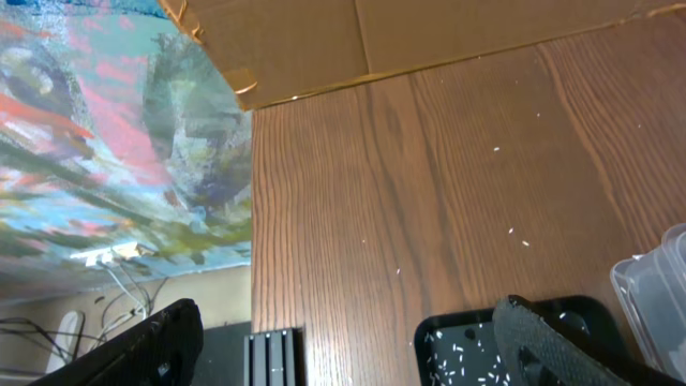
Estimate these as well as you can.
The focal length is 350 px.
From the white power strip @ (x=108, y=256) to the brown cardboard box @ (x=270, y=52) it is 99.5 cm.
